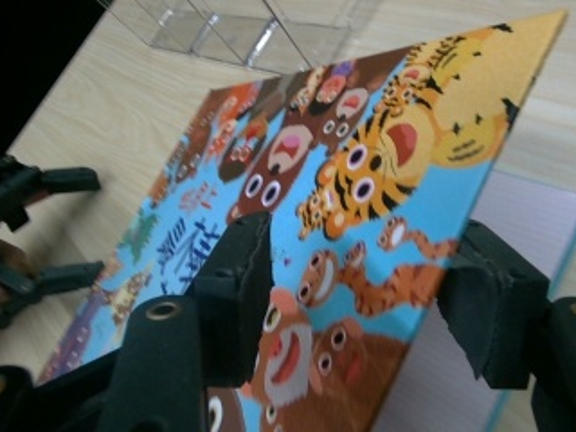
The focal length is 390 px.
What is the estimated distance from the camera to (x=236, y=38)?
1.100 feet

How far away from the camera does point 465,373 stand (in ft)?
0.538

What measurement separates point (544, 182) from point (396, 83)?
10.5 cm

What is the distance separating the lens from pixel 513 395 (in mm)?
152

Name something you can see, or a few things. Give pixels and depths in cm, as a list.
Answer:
- pale inner page (533, 224): 17.0 cm

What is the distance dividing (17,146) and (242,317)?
1.748 feet

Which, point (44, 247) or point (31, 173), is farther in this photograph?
point (44, 247)

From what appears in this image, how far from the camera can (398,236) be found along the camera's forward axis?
3.40 inches

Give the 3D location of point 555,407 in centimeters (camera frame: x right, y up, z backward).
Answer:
(4.4, -3.2, -6.0)

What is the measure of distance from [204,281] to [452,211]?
0.166ft

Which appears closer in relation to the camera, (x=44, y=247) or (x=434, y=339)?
(x=434, y=339)

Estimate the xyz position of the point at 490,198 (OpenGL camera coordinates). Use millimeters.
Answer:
(99, 8, -183)

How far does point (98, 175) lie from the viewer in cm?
37.6

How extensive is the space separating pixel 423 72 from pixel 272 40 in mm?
230

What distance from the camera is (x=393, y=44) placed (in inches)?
9.83

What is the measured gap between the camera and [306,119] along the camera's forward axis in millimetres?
166

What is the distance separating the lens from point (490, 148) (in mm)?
78

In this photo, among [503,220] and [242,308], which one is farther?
[503,220]
